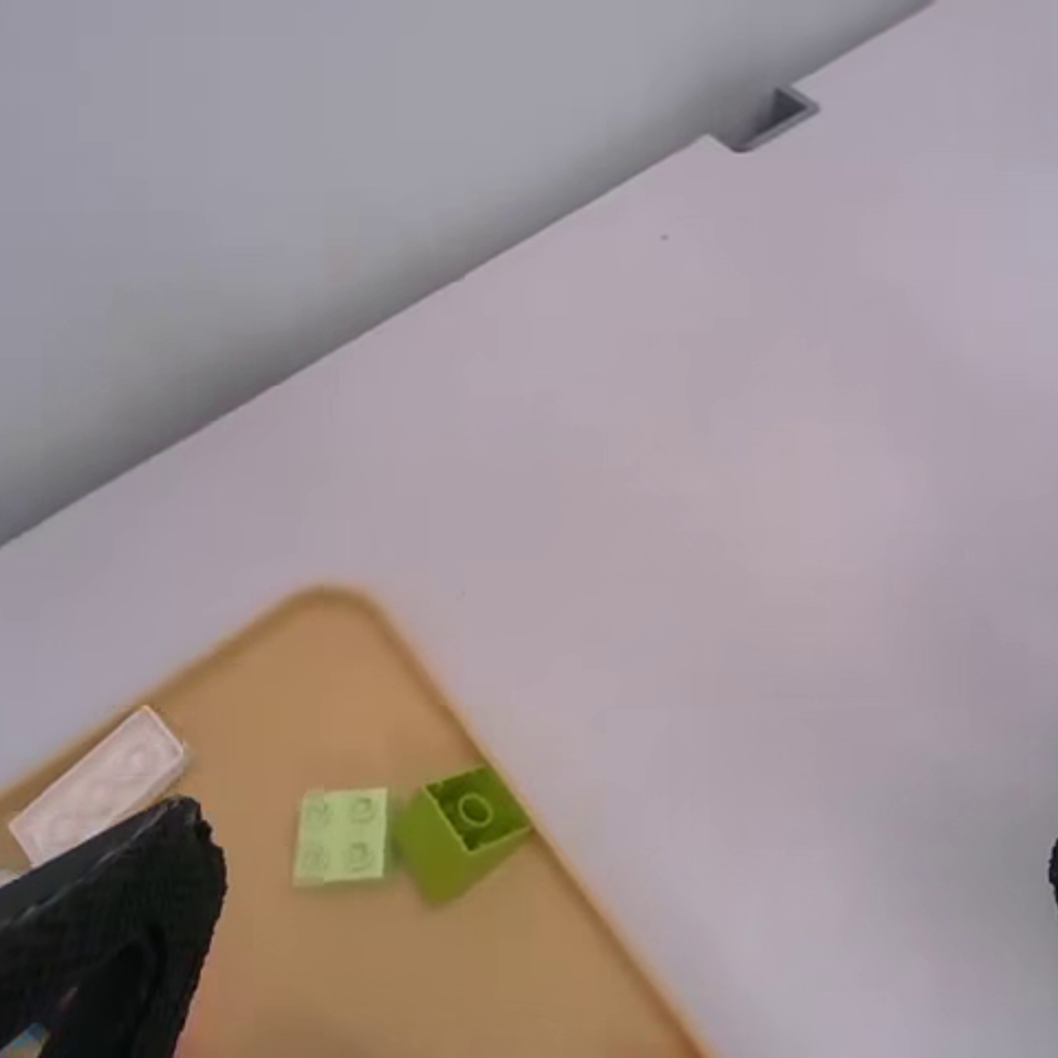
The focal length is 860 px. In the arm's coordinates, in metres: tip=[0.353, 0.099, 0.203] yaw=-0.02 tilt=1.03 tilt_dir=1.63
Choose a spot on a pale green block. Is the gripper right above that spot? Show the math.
Pale green block: pixel (344, 838)
Going straight down, the gripper lands at: (727, 1003)
Offset right in the picture ≈ -0.134 m
Offset up in the picture ≈ 0.053 m
Picture right, in the arm's axes = (cos(yaw), sin(yaw)) = (cos(-0.02), sin(-0.02)) = (1.000, -0.020)
Picture up, in the arm's axes = (-sin(yaw), cos(yaw)) = (0.020, 1.000)
Move = offset right · picture right + offset up · picture up = -0.134 · (1.000, -0.020) + 0.053 · (0.020, 1.000) = (-0.133, 0.056) m
Goal = tip + move = (0.353, 0.099) + (-0.133, 0.056) = (0.220, 0.155) m
Distance to move = √((-0.133)² + 0.056²) = 0.144 m
Lined up (within 0.02 m)? 0.144 ≥ 0.02, so no
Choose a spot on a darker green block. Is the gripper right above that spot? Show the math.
Darker green block: pixel (463, 829)
Going straight down, the gripper lands at: (727, 1003)
Offset right in the picture ≈ -0.089 m
Offset up in the picture ≈ 0.054 m
Picture right, in the arm's axes = (cos(yaw), sin(yaw)) = (cos(-0.02), sin(-0.02)) = (1.000, -0.020)
Picture up, in the arm's axes = (-sin(yaw), cos(yaw)) = (0.020, 1.000)
Move = offset right · picture right + offset up · picture up = -0.089 · (1.000, -0.020) + 0.054 · (0.020, 1.000) = (-0.088, 0.056) m
Goal = tip + move = (0.353, 0.099) + (-0.088, 0.056) = (0.265, 0.155) m
Distance to move = √((-0.088)² + 0.056²) = 0.104 m
Lined up (within 0.02 m)? 0.104 ≥ 0.02, so no
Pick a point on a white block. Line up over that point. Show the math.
White block: pixel (102, 781)
Going straight down, the gripper lands at: (727, 1003)
Offset right in the picture ≈ -0.240 m
Offset up in the picture ≈ 0.078 m
Picture right, in the arm's axes = (cos(yaw), sin(yaw)) = (cos(-0.02), sin(-0.02)) = (1.000, -0.020)
Picture up, in the arm's axes = (-sin(yaw), cos(yaw)) = (0.020, 1.000)
Move = offset right · picture right + offset up · picture up = -0.240 · (1.000, -0.020) + 0.078 · (0.020, 1.000) = (-0.238, 0.083) m
Goal = tip + move = (0.353, 0.099) + (-0.238, 0.083) = (0.115, 0.182) m
Distance to move = √((-0.238)² + 0.083²) = 0.252 m
Lined up before moving (within 0.02 m)? 0.252 ≥ 0.02, so no
